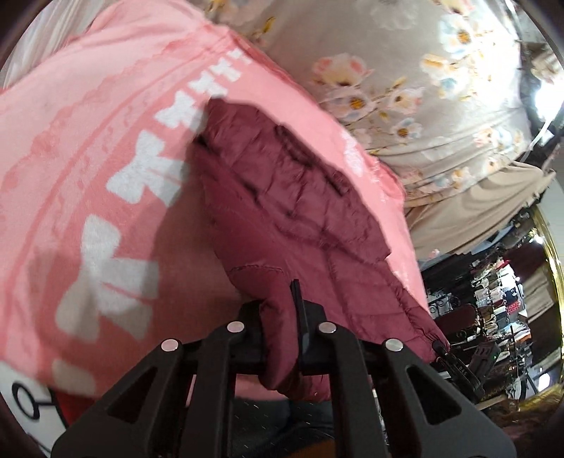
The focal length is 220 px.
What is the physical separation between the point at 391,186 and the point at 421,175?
233 mm

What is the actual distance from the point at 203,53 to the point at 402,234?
106.7 cm

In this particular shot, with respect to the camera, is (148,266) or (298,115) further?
(298,115)

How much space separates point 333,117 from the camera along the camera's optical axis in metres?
0.869

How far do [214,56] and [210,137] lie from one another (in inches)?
16.86

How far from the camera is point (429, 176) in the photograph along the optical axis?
1.029 meters

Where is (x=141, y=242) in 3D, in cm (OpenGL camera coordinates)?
(-14.3, -1.4, -18.9)

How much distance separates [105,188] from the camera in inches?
7.04

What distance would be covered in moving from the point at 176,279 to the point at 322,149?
60.5 cm

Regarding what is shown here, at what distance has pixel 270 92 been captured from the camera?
587 mm

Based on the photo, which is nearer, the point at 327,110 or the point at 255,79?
the point at 255,79

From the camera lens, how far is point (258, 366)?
66 mm

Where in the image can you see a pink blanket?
[88, 141]

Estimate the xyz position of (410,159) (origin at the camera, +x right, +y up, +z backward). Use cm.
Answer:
(69.4, 37.2, -97.9)

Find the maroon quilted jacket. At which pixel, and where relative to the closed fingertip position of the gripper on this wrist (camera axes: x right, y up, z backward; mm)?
[293,197], offset (17, 78, -173)

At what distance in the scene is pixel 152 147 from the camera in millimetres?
241

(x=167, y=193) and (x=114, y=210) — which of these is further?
(x=167, y=193)

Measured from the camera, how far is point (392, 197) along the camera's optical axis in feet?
3.540

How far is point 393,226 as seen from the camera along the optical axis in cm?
87.2
